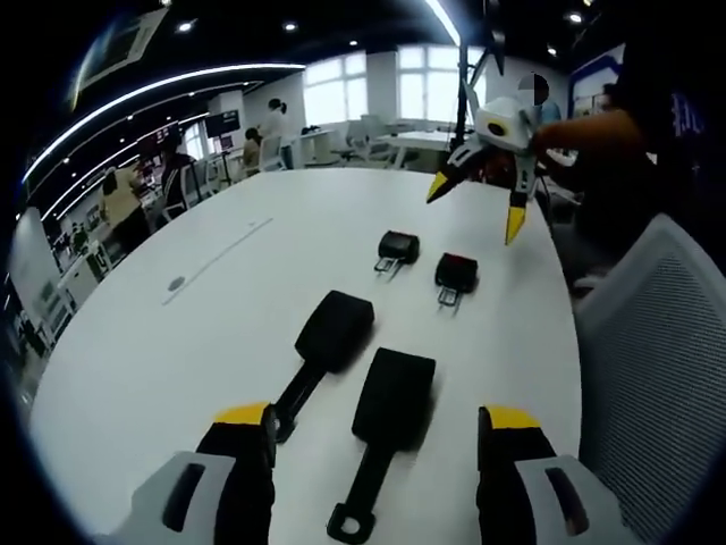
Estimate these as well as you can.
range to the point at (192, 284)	33.4 centimetres
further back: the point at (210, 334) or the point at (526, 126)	the point at (210, 334)
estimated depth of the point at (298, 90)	359.7 centimetres
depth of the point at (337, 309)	23.1 centimetres
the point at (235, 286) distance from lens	31.8 centimetres
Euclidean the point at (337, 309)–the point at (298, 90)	567.1 centimetres
